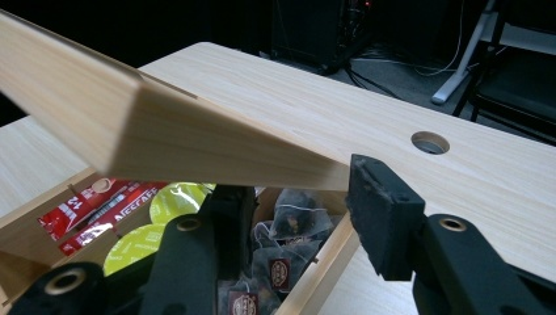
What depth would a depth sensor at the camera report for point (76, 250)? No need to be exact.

About 21 cm.

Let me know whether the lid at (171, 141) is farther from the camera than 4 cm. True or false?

true

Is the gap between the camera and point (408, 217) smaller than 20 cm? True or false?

true

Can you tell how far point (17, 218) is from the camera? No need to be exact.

I'd say 23 cm.

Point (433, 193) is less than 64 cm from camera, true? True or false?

true

